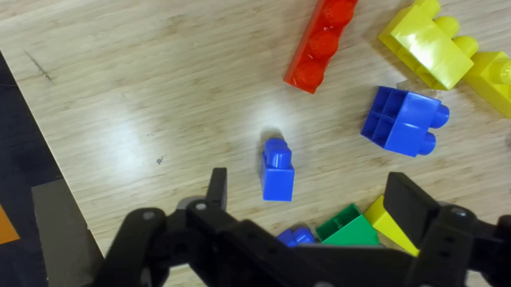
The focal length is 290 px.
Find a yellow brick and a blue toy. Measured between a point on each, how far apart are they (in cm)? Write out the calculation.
Yellow brick: at (416, 36), depth: about 30.1 cm
Blue toy: at (405, 113), depth: about 29.5 cm
Offset in the image plane: about 8.1 cm
Depth offset = 30.1 - 29.5 = 0.6 cm
Distance = sqrt(offset in the image plane^2 + depth offset^2) = sqrt(8.1^2 + 0.6^2) = 8.1 cm
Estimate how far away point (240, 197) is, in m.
0.39
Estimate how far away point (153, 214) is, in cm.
10.6
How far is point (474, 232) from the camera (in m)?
0.10
